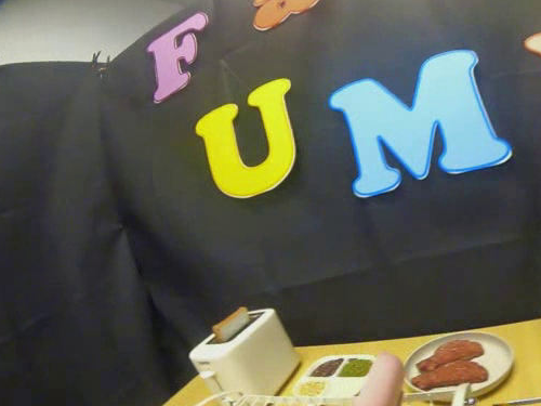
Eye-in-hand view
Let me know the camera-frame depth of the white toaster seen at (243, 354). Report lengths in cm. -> about 62.6 cm
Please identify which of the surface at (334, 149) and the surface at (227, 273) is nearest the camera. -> the surface at (334, 149)
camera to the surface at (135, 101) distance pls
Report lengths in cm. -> about 114.2 cm
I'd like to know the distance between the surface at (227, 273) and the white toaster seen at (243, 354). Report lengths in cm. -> about 36.6 cm
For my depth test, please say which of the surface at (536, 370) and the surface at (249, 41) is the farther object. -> the surface at (249, 41)
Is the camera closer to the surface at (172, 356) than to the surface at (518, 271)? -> no
